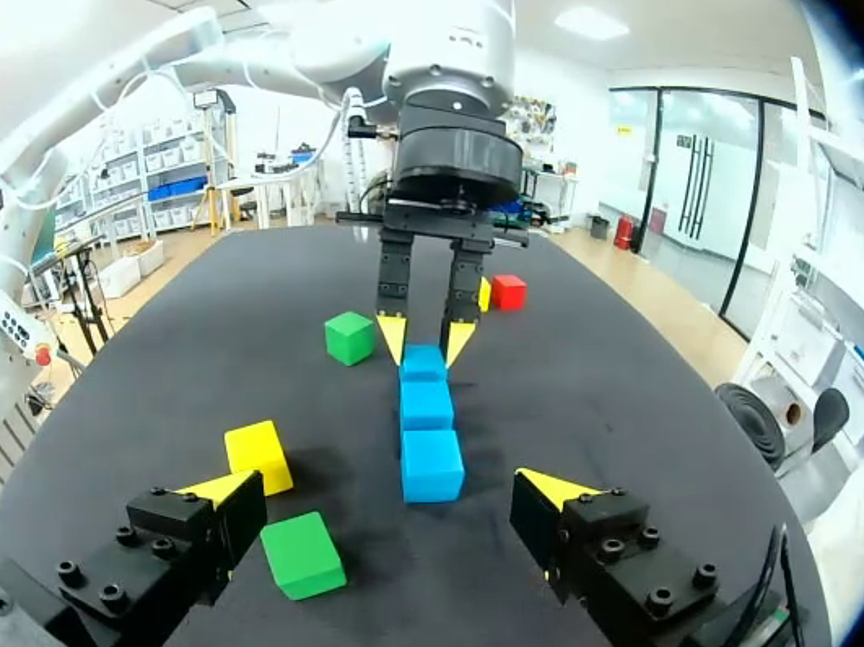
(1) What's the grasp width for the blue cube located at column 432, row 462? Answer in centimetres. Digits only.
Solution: 3.1
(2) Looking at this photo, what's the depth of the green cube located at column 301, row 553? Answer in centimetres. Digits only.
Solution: 12.3
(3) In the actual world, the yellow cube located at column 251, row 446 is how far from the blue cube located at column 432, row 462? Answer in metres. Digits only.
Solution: 0.096
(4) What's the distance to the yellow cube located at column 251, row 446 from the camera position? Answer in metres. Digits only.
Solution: 0.168
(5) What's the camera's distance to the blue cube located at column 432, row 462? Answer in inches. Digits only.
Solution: 6.6
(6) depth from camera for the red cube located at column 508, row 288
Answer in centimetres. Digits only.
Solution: 36.0
